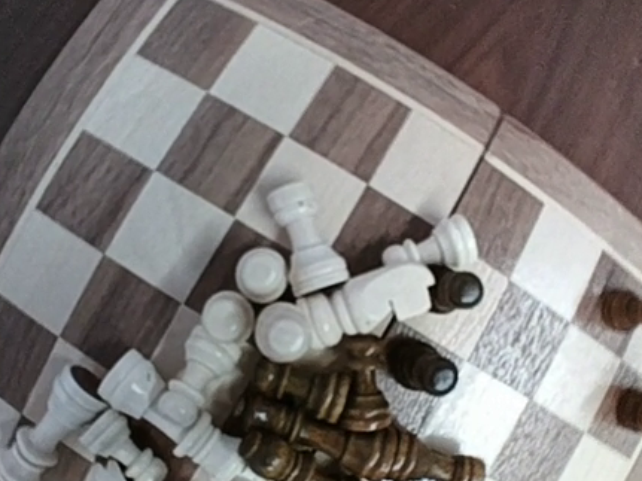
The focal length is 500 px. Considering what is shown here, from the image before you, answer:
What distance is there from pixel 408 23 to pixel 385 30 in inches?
0.45

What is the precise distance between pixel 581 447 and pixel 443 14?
0.18m

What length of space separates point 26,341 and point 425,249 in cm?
13.0

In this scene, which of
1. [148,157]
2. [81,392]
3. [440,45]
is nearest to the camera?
[81,392]

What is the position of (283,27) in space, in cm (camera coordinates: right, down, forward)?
(-1.2, -7.3, 16.0)

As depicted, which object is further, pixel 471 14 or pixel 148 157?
pixel 471 14

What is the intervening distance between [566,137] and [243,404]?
0.553 ft

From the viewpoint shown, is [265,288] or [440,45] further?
[440,45]

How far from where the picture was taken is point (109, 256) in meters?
0.15

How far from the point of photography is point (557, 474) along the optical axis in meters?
0.16

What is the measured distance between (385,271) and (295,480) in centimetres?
6.3

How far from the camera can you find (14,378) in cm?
13.9

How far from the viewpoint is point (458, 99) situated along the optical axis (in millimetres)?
164

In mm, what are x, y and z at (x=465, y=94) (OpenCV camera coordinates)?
(50, -51, 165)

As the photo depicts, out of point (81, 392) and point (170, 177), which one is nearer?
point (81, 392)

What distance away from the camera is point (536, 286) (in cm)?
16.1

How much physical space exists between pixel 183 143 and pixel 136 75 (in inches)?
1.20

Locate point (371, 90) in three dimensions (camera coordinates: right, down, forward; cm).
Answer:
(1.7, -5.0, 16.1)

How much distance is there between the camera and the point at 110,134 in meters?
0.15

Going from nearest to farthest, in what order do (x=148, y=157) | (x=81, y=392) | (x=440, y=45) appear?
(x=81, y=392)
(x=148, y=157)
(x=440, y=45)

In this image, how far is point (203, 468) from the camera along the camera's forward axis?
131 millimetres

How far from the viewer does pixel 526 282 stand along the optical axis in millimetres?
161

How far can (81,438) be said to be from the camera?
0.13 meters
